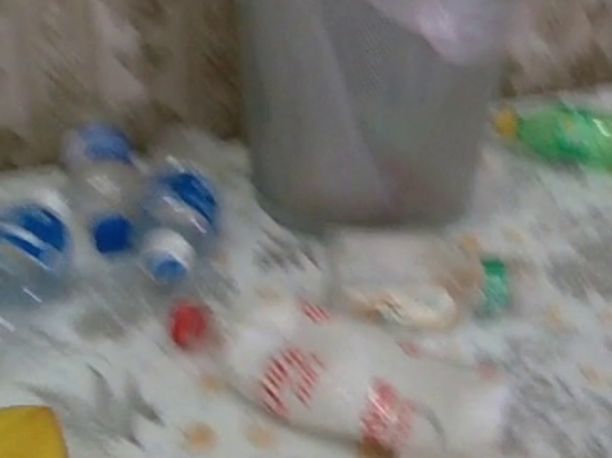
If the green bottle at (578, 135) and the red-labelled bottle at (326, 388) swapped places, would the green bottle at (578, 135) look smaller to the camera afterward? no
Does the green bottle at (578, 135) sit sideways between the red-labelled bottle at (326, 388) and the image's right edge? yes
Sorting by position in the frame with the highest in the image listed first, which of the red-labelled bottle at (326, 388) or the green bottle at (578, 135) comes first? the green bottle
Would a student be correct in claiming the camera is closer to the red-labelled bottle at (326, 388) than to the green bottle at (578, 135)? yes
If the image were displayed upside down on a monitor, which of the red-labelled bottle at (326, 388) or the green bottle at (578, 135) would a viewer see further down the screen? the green bottle
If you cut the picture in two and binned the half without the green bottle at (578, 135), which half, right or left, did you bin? left
